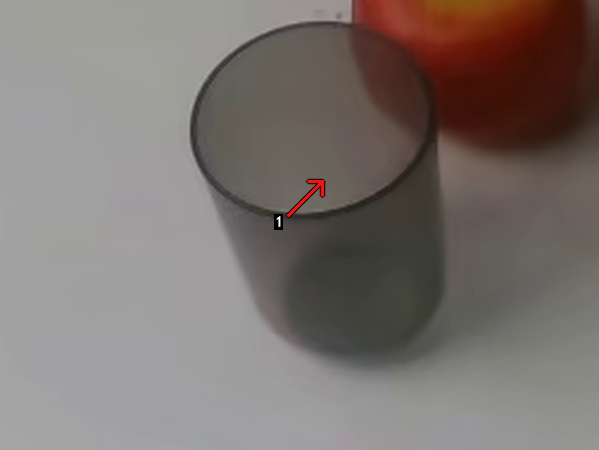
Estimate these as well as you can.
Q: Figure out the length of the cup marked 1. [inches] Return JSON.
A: {"value_in": 4.2}
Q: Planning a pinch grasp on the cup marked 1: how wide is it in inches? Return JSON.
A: {"value_in": 2.5}
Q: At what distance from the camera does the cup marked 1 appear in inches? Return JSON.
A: {"value_in": 17.6}
